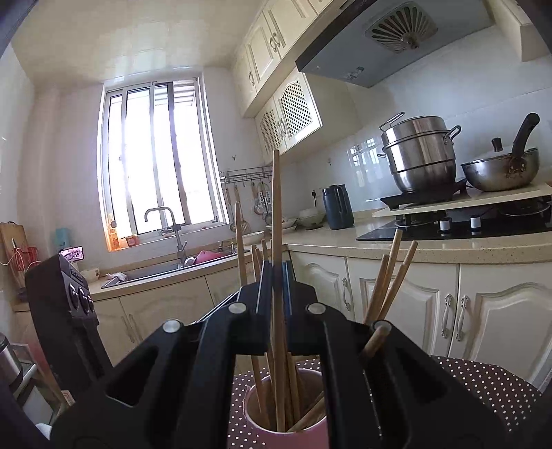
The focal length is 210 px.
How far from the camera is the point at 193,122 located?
1.578 metres

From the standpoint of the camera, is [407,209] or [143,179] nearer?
[407,209]

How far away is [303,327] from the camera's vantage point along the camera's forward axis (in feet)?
0.223

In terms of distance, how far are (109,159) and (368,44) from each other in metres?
1.828

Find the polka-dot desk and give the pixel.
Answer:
(483, 386)

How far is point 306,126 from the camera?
113.9 cm

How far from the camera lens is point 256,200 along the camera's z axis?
5.358ft

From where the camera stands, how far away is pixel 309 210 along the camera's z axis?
1629 millimetres

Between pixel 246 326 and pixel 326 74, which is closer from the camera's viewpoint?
pixel 246 326

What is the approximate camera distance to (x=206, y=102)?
1.532 metres

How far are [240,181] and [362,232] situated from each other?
1037 millimetres

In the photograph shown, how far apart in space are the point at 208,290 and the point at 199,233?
2.077 ft

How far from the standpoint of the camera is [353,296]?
695mm

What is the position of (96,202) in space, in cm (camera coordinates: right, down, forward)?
(-127.1, -7.2, 109.2)

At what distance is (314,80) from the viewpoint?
1.028 meters

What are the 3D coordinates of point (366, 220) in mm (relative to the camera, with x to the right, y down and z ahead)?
(494, 44, 1098)

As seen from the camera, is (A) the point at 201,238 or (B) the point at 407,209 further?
(A) the point at 201,238

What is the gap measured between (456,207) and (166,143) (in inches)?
71.06
